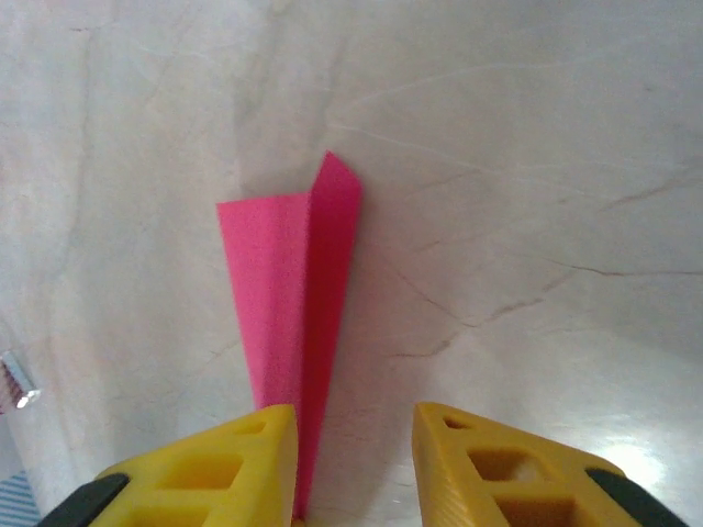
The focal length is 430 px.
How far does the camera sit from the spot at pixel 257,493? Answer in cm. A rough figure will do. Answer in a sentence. The spot at pixel 257,493 appears at a camera distance of 6 centimetres.
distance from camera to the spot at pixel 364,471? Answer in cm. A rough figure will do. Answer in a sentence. The spot at pixel 364,471 lies at roughly 17 centimetres from the camera.
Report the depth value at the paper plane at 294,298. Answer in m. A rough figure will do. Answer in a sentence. The distance from the camera to the paper plane at 294,298 is 0.17 metres.
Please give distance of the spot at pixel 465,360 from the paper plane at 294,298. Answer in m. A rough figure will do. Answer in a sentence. The distance of the spot at pixel 465,360 from the paper plane at 294,298 is about 0.07 metres.
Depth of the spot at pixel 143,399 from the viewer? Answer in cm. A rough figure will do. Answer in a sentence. In this image, the depth of the spot at pixel 143,399 is roughly 28 centimetres.
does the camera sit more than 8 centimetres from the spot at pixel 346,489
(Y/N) Y
